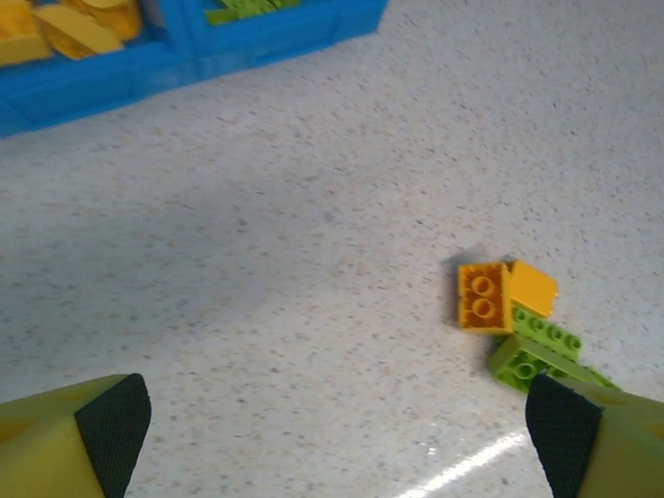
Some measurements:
### I'm curious, is the orange lego @ [485, 310] wider than 70 mm? Answer yes or no.
no

### In which horizontal direction must the orange lego @ [485, 310] be translated to be centred in the frame?
left

### Picture the camera frozen in place: which way must the studded green brick @ [529, 326] move to reach the horizontal centre of the image?
left

